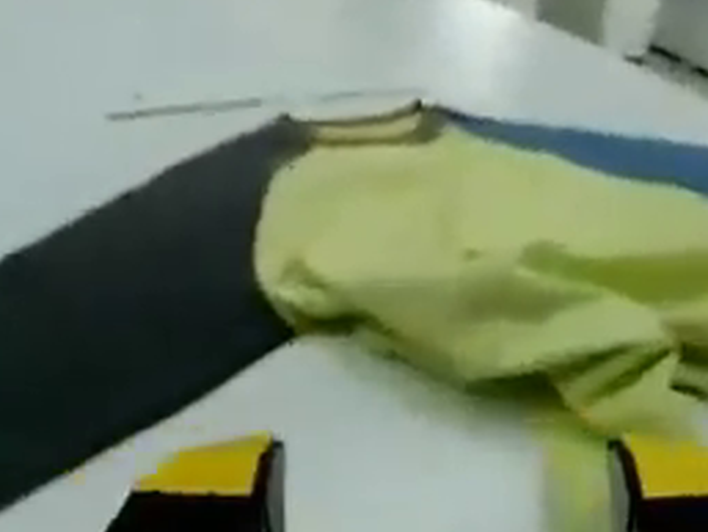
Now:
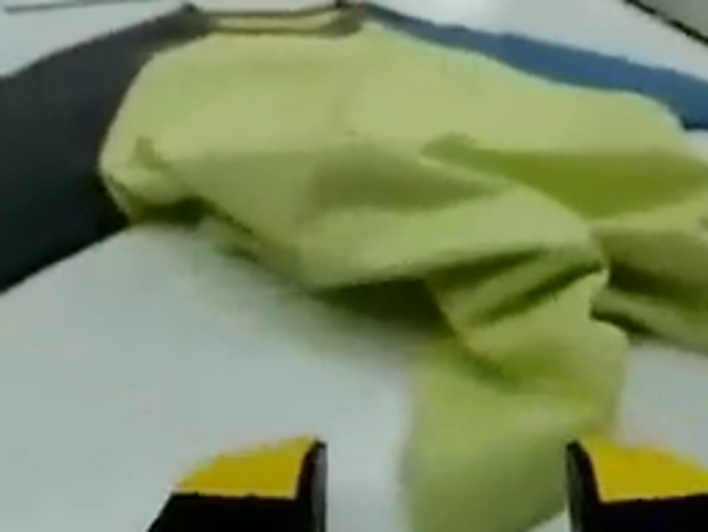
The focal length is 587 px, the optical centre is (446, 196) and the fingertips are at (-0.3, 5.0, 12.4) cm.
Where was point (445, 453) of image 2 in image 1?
[571, 501]
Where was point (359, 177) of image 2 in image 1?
[490, 300]
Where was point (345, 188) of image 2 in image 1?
[480, 308]
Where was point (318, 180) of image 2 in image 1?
[461, 296]
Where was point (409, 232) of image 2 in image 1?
[533, 337]
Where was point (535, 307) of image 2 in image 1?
[628, 385]
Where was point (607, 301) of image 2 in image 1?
[679, 375]
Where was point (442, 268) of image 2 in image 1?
[560, 364]
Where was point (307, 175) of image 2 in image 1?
[451, 291]
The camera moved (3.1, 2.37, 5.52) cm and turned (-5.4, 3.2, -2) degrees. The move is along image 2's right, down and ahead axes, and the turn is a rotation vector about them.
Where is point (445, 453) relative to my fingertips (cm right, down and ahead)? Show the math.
Same point in image 1: (571, 501)
Lens distortion: too large to triangulate
Depth by eye: about 13.7 cm
Right of the camera: about 0.0 cm
Down from the camera: about 6.4 cm
Offset = (right, down, depth) - fingertips = (0.0, 6.4, 13.7) - (-0.3, 5.0, 12.4) = (0.3, 1.4, 1.3) cm
Between the fingers? maybe
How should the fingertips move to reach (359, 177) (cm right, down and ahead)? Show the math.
Same point in image 1: (490, 300)
Lens distortion: small
With the camera's turn undone = (490, 300) rotated by (5.4, -3.2, 2) degrees = (454, 244)
Shift in x = 454 - 359 = 95 px
Pixels from centre = 454 - 446 = 8 px
Depth = (focal length * move right - pixels from centre * move ahead) / shift = (587 * 3.1 - 8 * 5.52) / 95 = (1819.7 - 44.16) / 95 = 1775.54 / 95 = 18.7 cm
Right of the camera = (x - centre x) * depth / focal length = (359 - 446) * 18.7 / 587 = -2.8 cm
Down from the camera = (y - centre y) * depth / focal length = (177 - 196) * 18.7 / 587 = -0.6 cm
Offset = (right, down, depth) - fingertips = (-2.8, -0.6, 18.7) - (-0.3, 5.0, 12.4) = (-2.5, -5.6, 6.3) cm
Between the fingers? no
